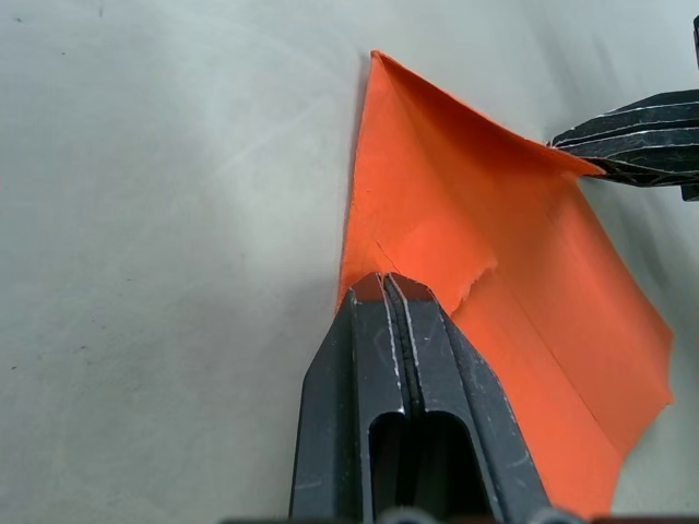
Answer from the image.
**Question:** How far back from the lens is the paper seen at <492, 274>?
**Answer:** 13.1 centimetres.

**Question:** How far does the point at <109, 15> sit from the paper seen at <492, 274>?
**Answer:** 11.9 centimetres.

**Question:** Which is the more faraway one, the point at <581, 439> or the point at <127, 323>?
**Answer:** The point at <581, 439>.

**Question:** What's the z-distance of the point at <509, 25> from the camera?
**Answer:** 18.8 centimetres.

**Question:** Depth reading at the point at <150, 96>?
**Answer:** 9.3 centimetres.

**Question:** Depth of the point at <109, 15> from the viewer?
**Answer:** 9.3 centimetres.

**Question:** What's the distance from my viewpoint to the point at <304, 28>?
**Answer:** 12.1 centimetres.

